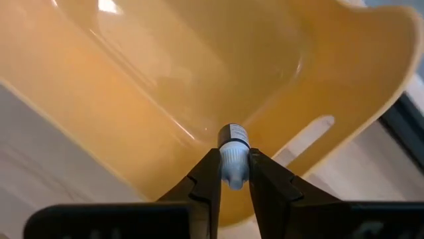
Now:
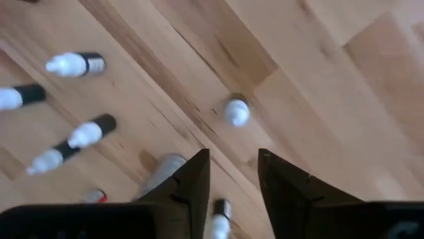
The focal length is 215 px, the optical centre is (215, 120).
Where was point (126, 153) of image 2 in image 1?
out of view
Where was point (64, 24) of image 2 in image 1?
out of view
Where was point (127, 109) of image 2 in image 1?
out of view
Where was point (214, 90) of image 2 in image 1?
out of view
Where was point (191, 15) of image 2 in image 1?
out of view
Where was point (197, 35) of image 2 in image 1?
out of view
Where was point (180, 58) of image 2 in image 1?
out of view
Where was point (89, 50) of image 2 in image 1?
out of view
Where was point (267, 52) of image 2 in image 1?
out of view
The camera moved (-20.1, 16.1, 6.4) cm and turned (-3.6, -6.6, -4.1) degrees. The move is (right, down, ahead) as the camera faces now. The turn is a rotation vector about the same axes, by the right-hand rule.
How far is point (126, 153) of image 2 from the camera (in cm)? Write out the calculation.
In image 1: out of view, so can't triangulate
Estimated depth ~ 21.7 cm
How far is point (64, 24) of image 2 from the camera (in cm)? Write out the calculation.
In image 1: out of view, so can't triangulate
Estimated depth ~ 18.4 cm
